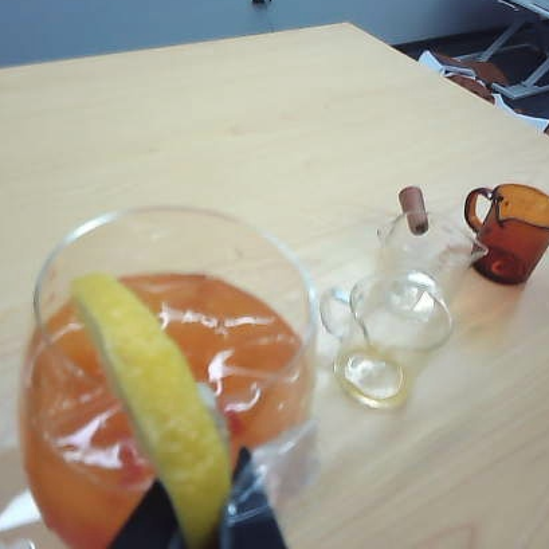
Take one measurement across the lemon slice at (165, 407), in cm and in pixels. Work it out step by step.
Physical span: about 4.2 cm
Opposite edges: (102, 274), (219, 520)
Span in the image = sqrt((219 - 102)^2 + (520 - 274)^2) = 272 px
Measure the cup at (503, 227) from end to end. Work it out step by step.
Physical span: about 7.6 cm
Opposite edges: (474, 266), (534, 188)
Span in the image = sqrt((534 - 474)^2 + (266 - 188)^2) = 98 px
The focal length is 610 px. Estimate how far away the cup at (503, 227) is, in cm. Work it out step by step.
Depth = focal length * physical span / span in the image = 610 * 7.6 / 98 = 47.3 cm
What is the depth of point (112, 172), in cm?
51.0
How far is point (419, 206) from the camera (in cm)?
47.2
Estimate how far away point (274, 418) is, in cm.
15.2
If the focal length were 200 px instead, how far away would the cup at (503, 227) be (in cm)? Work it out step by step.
Depth = focal length * physical span / span in the image = 200 * 7.6 / 98 = 15.5 cm
